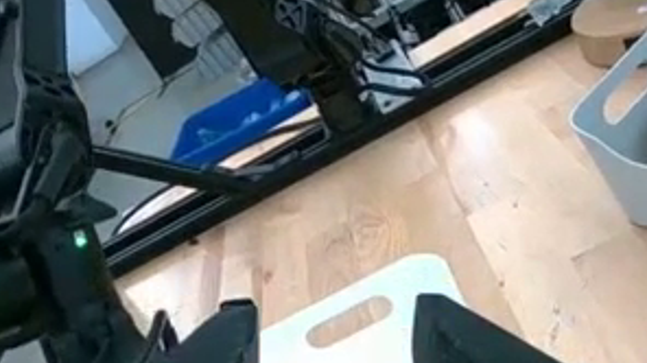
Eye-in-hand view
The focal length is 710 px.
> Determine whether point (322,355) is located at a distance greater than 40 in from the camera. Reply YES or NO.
NO.
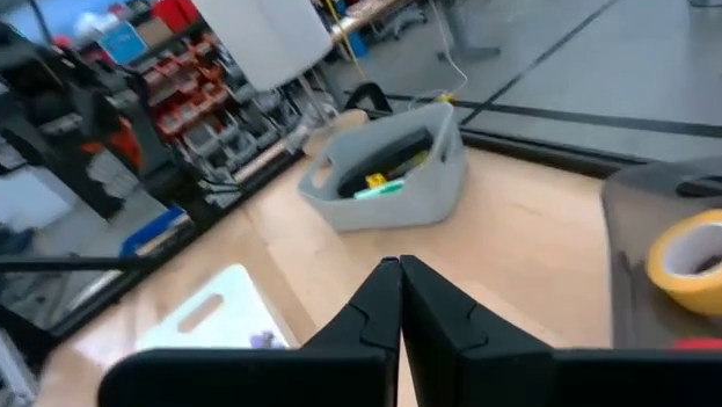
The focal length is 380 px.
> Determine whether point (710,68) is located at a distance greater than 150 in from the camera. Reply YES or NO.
NO.
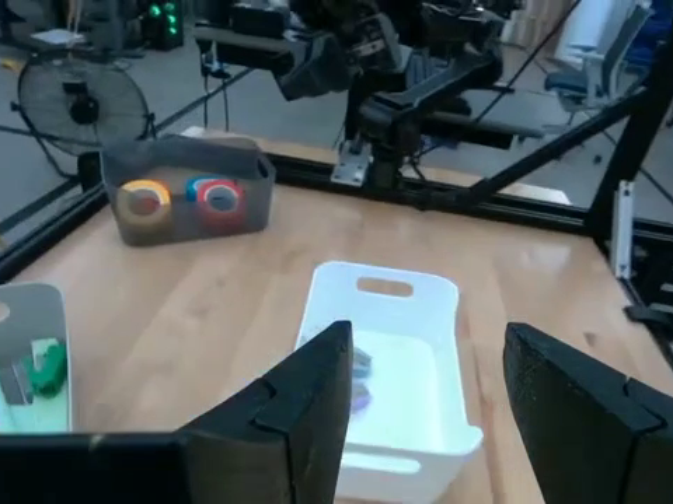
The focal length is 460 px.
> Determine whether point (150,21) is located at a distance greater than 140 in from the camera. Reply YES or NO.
YES.
